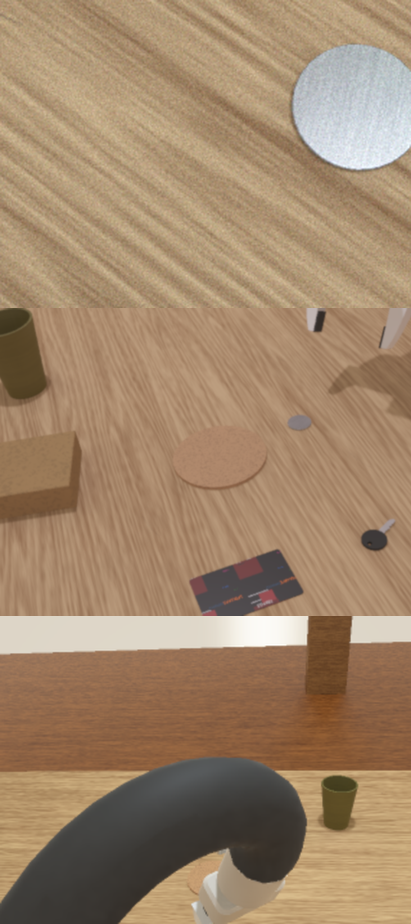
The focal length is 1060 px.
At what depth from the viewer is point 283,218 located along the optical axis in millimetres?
205

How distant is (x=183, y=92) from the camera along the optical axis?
212 millimetres

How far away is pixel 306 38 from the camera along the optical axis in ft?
0.702

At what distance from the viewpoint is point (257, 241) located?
0.670 feet

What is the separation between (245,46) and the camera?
21.4 centimetres

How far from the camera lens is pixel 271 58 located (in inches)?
8.39
